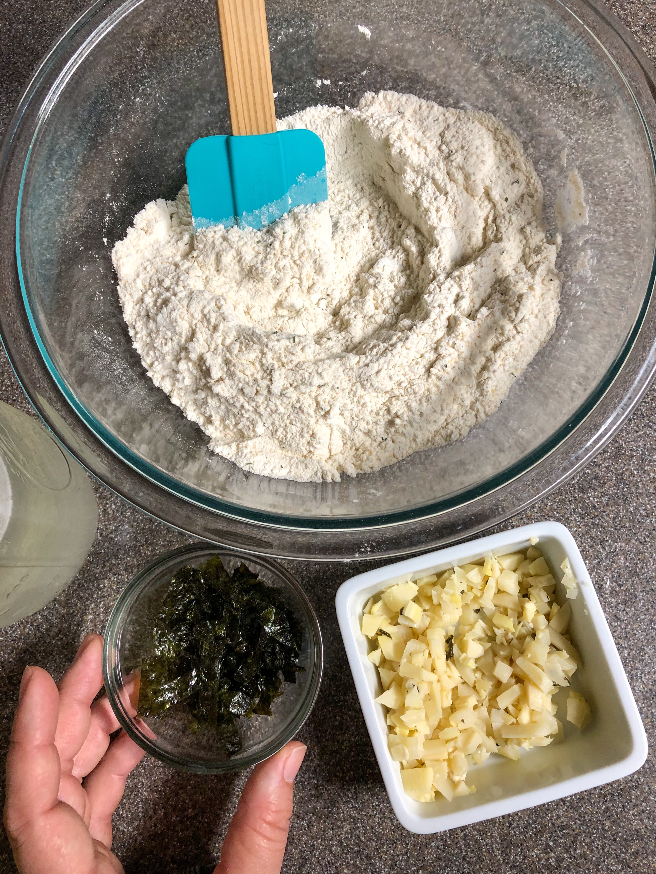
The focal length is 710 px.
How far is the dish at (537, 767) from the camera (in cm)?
30.2
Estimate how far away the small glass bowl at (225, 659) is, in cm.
30.2
